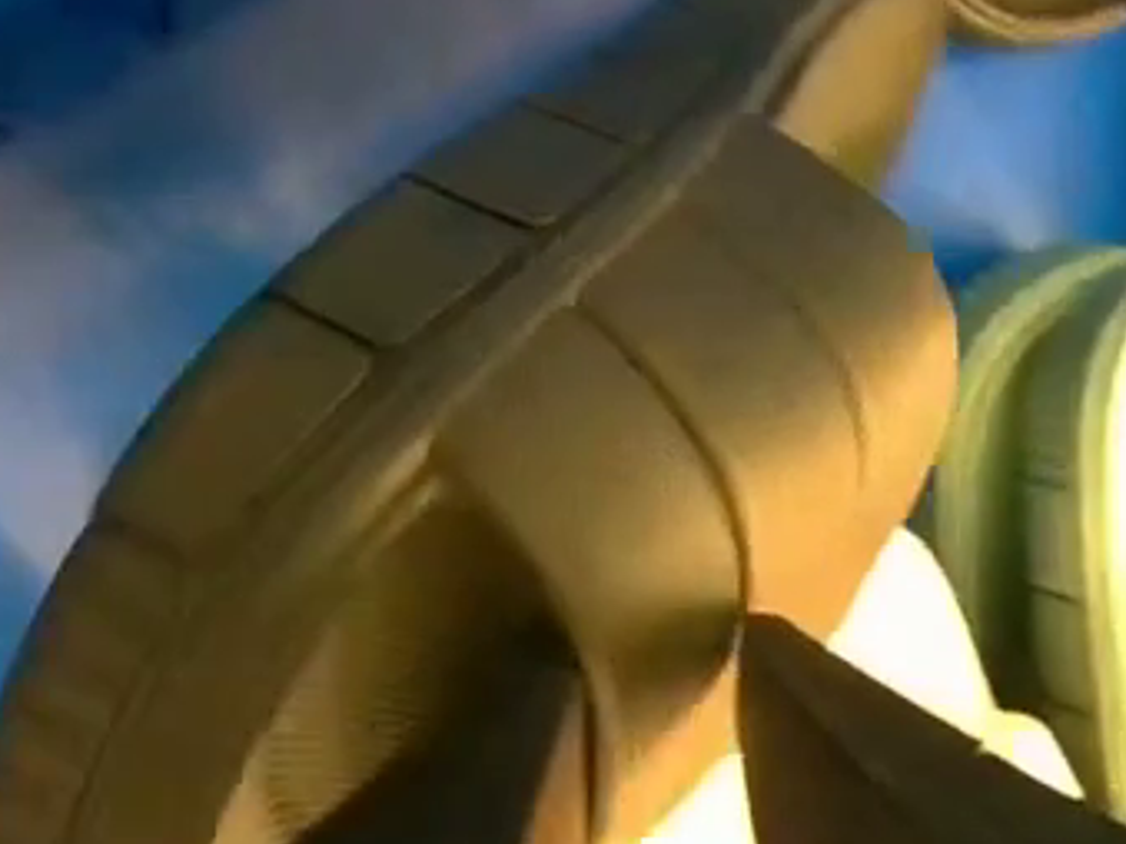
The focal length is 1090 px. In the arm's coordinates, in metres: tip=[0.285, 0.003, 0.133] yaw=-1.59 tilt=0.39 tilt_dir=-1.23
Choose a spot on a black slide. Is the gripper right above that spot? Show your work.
Black slide: at (519, 513)
Where the gripper would land: (687, 656)
Error right in the image ≈ -0.019 m
Error up in the image ≈ 0.019 m
Image right, in the arm's axes = (cos(yaw), sin(yaw)) = (cos(-1.59), sin(-1.59)) = (-0.019, -1.000)
Image up, in the arm's axes = (-sin(yaw), cos(yaw)) = (1.000, -0.019)
Move = error right · image right + error up · image up = -0.019 · (-0.019, -1.000) + 0.019 · (1.000, -0.019) = (0.019, 0.019) m
Target = tip + move = (0.285, 0.003) + (0.019, 0.019) = (0.304, 0.022) m
Distance to move = √(0.019² + 0.019²) = 0.027 m
Lined up (within 0.02 m)? 0.027 ≥ 0.02, so no
